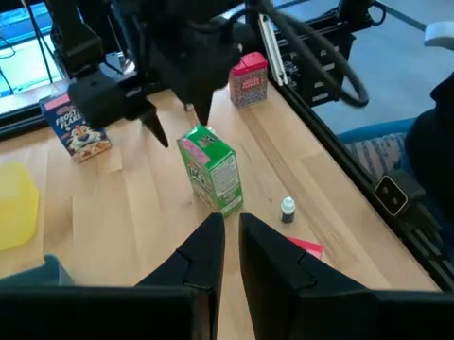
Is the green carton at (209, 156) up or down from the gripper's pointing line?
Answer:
down
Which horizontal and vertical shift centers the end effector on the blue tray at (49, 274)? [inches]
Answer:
left: 8.3 inches, then down: 8.3 inches
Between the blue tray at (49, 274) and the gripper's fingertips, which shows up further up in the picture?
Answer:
the gripper's fingertips
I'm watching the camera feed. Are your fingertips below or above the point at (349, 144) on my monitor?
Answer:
below
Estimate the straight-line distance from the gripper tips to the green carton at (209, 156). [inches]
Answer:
10.1 inches
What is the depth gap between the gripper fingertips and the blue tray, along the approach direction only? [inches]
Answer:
9.3 inches
